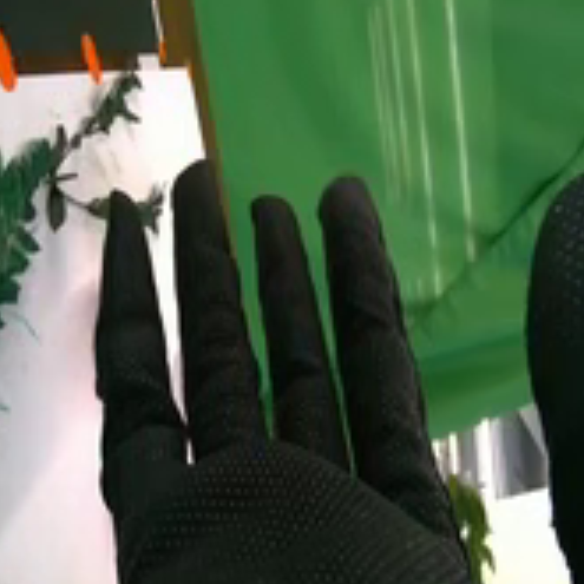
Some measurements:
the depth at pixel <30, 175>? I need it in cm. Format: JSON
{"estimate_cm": 21.4}
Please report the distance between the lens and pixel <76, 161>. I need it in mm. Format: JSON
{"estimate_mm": 254}
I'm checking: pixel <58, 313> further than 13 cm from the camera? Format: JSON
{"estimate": true}
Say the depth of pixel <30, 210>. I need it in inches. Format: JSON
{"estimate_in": 8.4}
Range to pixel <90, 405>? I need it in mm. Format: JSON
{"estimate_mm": 240}
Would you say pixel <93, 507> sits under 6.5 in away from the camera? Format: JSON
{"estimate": false}
